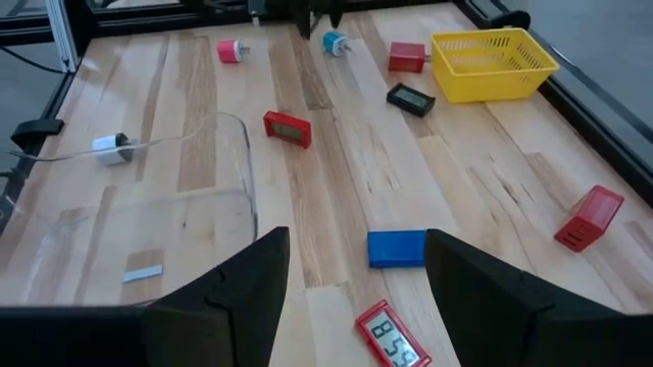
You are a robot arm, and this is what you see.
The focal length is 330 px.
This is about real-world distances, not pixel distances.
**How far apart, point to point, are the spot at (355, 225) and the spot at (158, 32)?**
56.2 centimetres.

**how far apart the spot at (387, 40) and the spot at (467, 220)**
39.1 centimetres.

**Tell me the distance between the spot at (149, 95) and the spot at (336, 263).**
40.0 centimetres.

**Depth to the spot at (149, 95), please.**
51.3 centimetres.

